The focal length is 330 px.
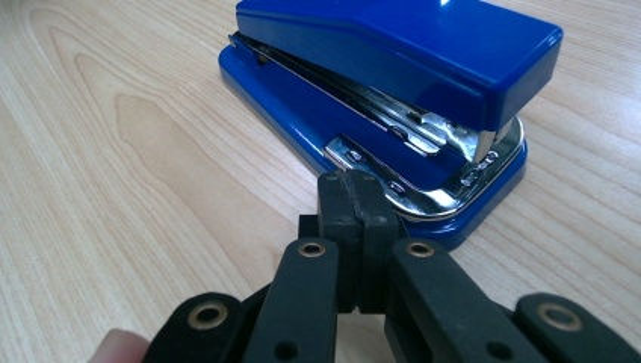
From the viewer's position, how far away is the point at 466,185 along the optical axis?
0.10 metres

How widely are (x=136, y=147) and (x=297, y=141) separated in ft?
0.26

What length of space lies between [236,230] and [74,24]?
0.679 feet

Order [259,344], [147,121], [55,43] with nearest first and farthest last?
[259,344] < [147,121] < [55,43]

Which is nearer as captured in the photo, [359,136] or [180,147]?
[359,136]

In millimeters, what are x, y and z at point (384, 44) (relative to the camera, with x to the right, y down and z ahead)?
(16, -34, 82)

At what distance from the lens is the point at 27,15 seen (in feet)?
0.78

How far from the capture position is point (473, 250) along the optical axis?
10.1cm

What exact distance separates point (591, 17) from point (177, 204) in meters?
0.20

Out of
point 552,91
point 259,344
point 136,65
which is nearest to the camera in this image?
point 259,344

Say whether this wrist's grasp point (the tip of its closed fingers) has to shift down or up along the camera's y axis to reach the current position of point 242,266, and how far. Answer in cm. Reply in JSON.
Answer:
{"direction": "down", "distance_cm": 2.3}

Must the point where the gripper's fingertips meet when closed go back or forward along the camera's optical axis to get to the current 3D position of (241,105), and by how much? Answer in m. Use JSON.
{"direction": "forward", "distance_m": 0.040}

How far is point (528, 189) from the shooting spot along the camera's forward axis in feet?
0.36

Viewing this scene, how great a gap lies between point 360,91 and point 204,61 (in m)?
0.10

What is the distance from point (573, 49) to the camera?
0.14 metres

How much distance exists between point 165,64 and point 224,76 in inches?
1.83

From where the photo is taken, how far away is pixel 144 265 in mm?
118

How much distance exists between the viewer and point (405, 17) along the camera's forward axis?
0.270ft

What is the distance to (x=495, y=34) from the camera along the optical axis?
0.239 feet

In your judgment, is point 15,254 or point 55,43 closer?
point 15,254

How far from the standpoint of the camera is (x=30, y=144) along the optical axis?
163mm

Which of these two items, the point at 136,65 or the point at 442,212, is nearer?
the point at 442,212

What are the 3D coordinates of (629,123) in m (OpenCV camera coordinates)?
(0.109, -0.020, 0.115)

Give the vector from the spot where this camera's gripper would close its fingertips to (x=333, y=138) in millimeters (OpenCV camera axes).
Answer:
(-4, -22, 5)

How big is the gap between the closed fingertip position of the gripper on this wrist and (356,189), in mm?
29

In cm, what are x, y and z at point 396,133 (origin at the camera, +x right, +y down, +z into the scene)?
(2.6, -1.6, 11.1)

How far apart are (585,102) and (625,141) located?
2.0cm
